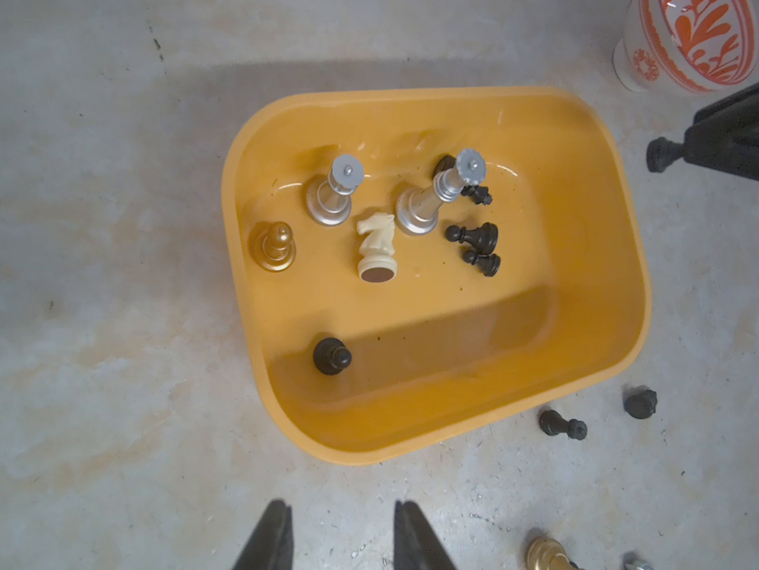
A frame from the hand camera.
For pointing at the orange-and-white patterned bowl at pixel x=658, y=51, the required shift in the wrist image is up.
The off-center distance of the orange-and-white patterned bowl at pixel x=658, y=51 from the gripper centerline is 248 millimeters right.
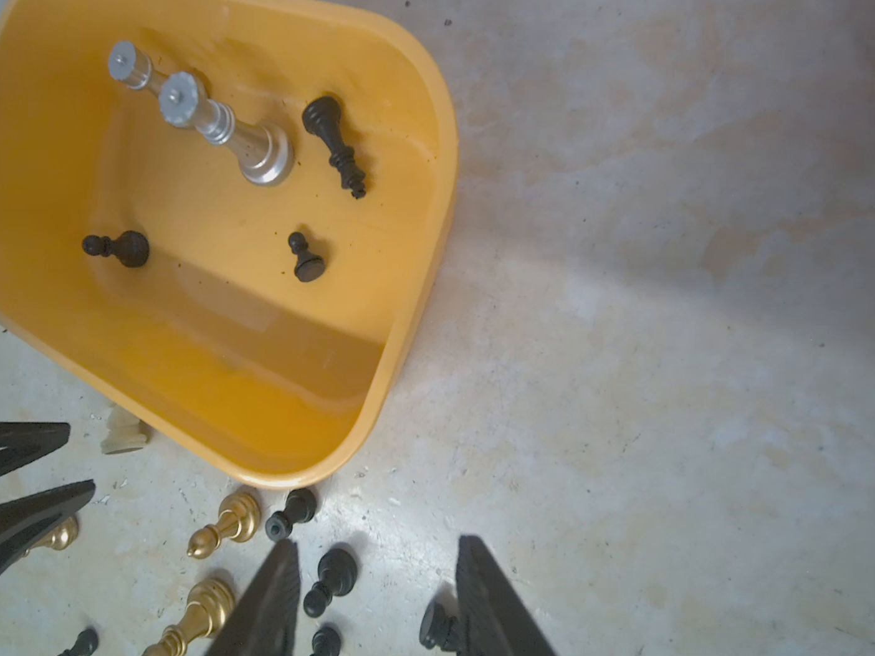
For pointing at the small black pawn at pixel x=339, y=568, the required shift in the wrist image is down.
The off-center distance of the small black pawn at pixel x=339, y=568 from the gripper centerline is 22 millimeters left.
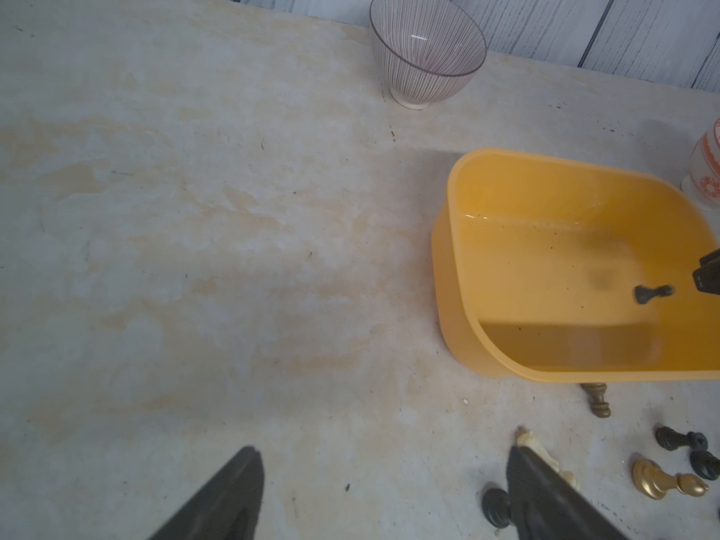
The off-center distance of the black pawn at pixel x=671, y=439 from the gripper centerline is 236 millimeters right.
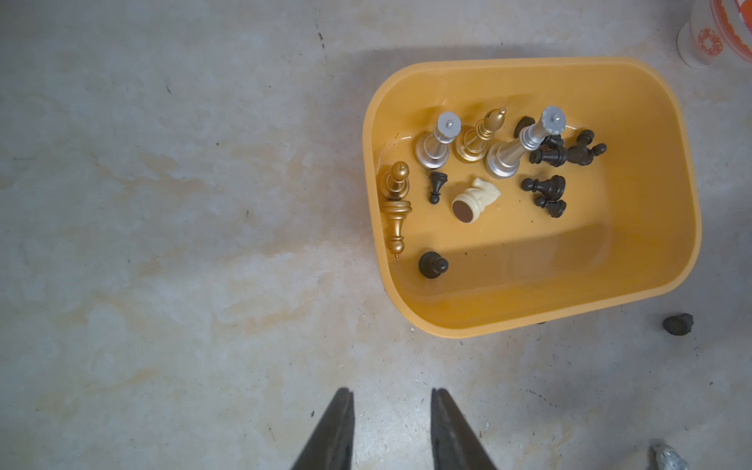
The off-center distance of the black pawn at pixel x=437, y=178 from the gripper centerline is 45 millimeters right.
